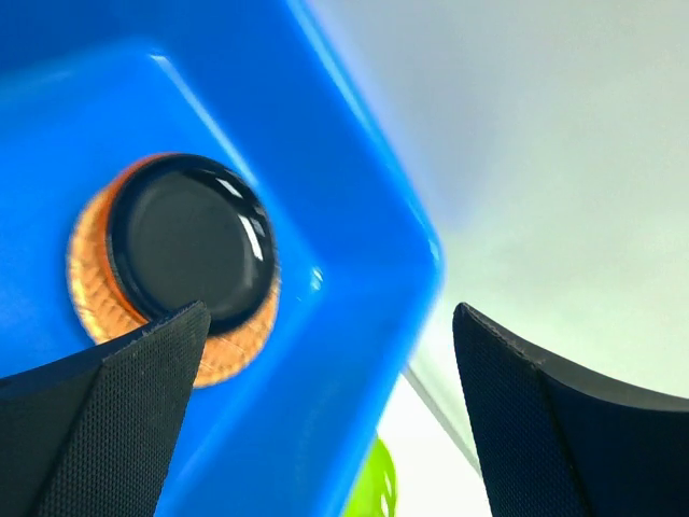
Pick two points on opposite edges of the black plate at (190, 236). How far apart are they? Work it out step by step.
True size ≈ 14.0 cm
Edges: (109, 222), (275, 262)
Apparent size = √((275 − 109)² + (262 − 222)²) = 171 px
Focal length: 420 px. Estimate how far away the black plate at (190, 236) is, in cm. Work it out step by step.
Distance from the camera = focal length × true size / apparent size = 420 × 14.0 / 171 = 34.4 cm
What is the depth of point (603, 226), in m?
0.367
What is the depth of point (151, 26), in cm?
36.8
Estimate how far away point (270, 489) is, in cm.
28.8
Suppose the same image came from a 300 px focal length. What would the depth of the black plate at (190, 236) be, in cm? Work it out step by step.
Distance from the camera = focal length × true size / apparent size = 300 × 14.0 / 171 = 24.6 cm
